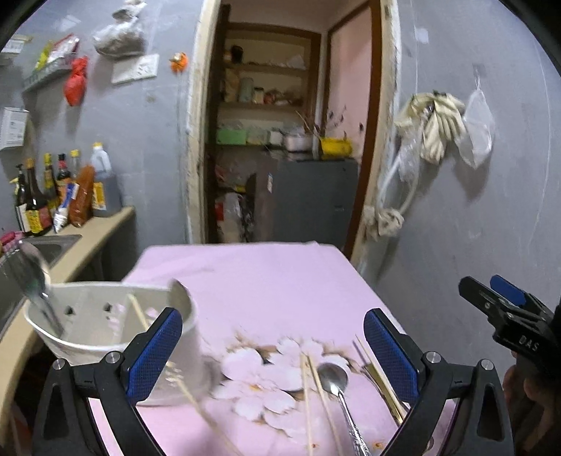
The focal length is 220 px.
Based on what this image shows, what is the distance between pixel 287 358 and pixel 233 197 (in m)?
1.583

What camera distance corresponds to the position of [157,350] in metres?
0.071

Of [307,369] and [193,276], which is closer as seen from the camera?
[307,369]

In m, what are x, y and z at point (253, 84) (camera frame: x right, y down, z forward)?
(-0.228, -1.318, 1.738)

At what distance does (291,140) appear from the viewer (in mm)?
1397

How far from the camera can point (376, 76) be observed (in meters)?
0.735

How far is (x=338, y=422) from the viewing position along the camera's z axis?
0.167 metres

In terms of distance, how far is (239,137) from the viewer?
5.735 feet

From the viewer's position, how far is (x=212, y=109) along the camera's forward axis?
4.405 ft

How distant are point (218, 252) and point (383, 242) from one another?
0.789 meters

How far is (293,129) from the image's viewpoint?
1970mm

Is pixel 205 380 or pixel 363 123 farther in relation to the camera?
pixel 363 123

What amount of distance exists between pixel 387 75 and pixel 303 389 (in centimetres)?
102.8

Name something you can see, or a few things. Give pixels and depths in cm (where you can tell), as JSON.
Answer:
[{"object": "open doorway", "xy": [284, 156]}, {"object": "metal spoon", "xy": [336, 378], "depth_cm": 22.5}, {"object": "chopstick", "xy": [140, 315], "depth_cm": 16.2}, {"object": "grey wall", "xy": [458, 196], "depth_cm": 56.9}, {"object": "white utensil holder", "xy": [105, 320], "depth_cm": 17.2}, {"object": "pink tablecloth", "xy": [258, 284], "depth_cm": 38.7}]

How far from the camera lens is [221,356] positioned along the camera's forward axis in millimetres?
244

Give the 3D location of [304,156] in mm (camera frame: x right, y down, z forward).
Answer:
(140, -413, 1250)

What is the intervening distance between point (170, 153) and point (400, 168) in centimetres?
77.8

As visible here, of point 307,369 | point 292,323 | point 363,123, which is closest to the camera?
point 307,369
